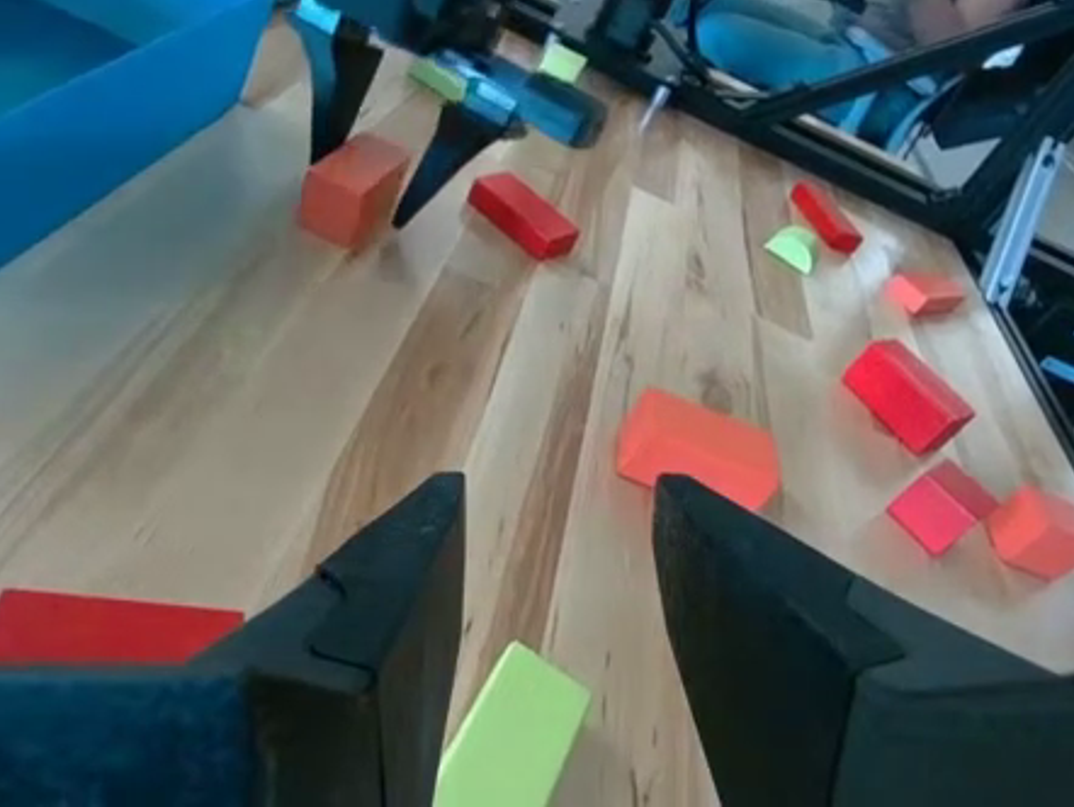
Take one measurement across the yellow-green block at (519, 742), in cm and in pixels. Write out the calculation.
True span: about 3.1 cm
Edge pixels: (464, 719), (565, 762)
Apparent span = sqrt((565 - 464)^2 + (762 - 719)^2) = 110 px
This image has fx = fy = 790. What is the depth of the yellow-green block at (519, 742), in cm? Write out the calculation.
Distance from the camera = focal length * true span / apparent span = 790 * 3.1 / 110 = 22.3 cm
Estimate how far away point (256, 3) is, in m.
0.39
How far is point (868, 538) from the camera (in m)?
0.36
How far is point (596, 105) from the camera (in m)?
0.37
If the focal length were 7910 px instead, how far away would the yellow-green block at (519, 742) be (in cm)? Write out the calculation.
Distance from the camera = focal length * true span / apparent span = 7910 * 3.1 / 110 = 222.9 cm
